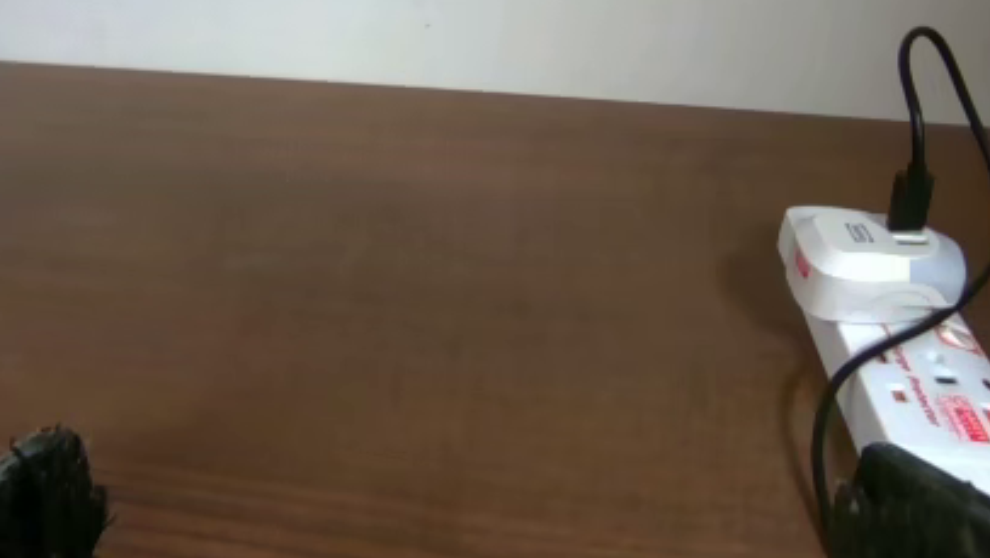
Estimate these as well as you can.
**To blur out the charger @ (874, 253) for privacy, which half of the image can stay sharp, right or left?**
Left

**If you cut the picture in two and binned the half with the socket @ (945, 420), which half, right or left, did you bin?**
Right

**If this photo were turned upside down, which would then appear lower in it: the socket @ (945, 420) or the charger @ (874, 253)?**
The charger

